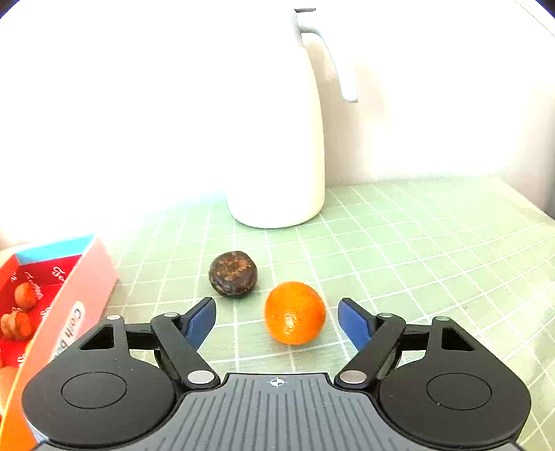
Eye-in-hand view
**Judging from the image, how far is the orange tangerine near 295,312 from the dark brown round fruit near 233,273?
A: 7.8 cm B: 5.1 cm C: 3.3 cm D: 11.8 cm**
A

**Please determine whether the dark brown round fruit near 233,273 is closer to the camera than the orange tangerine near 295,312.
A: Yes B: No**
B

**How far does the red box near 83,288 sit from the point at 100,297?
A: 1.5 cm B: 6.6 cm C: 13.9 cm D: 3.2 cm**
D

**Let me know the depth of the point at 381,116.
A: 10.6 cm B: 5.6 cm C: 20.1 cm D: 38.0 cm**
D

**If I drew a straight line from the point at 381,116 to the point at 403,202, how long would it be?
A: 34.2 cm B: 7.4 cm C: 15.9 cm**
C

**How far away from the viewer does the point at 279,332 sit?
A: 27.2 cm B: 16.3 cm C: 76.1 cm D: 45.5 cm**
B

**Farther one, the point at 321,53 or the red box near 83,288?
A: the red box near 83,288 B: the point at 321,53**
B

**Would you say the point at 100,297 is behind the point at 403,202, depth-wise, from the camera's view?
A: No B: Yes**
A

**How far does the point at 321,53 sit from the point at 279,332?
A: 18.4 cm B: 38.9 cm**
B

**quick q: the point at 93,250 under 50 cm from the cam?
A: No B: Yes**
B

